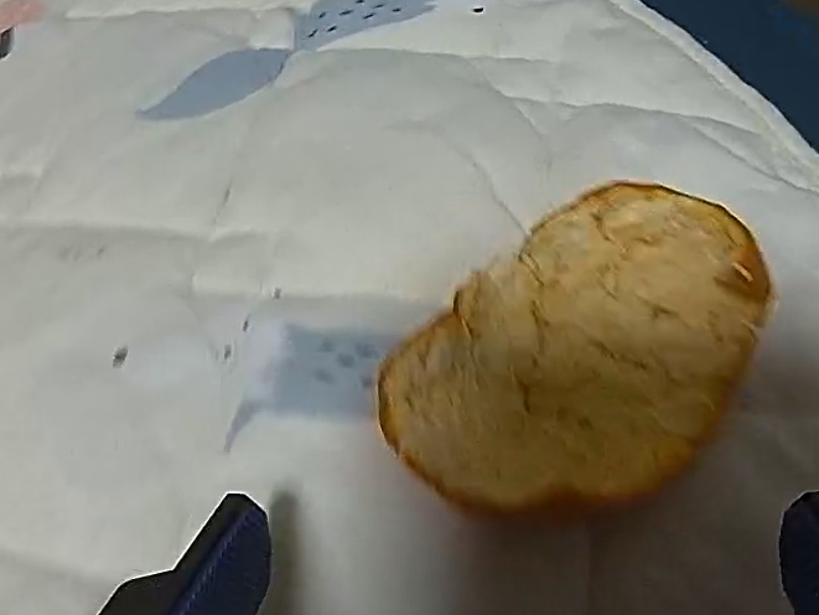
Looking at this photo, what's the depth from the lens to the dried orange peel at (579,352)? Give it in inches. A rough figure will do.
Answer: 5 in
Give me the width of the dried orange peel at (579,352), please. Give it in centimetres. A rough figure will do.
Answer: 5 cm
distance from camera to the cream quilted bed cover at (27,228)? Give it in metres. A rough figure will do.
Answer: 0.16 m
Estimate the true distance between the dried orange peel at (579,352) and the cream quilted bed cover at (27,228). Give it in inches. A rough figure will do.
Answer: 5 in
